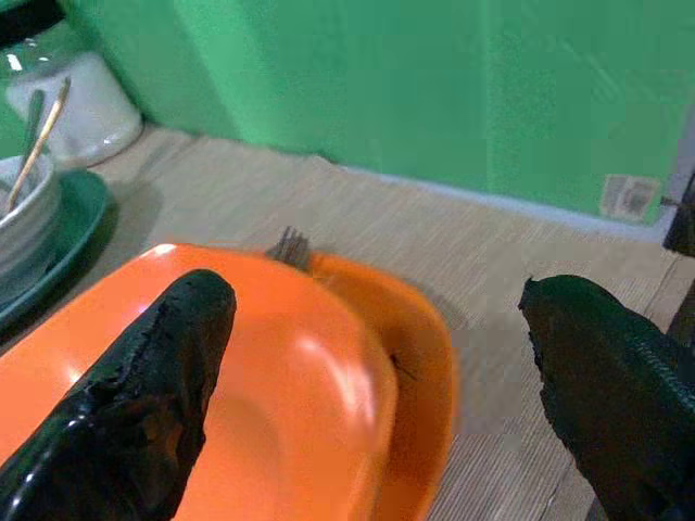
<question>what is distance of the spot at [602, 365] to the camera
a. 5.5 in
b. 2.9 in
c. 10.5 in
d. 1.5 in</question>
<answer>b</answer>
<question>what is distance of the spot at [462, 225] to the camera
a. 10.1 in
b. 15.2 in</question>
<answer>a</answer>
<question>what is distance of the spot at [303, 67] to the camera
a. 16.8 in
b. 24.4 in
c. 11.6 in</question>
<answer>c</answer>
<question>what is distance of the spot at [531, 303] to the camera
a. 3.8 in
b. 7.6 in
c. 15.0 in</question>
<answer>a</answer>
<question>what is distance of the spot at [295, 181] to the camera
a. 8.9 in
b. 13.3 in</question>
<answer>b</answer>
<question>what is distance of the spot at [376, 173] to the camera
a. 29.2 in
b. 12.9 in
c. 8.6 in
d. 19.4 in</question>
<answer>b</answer>
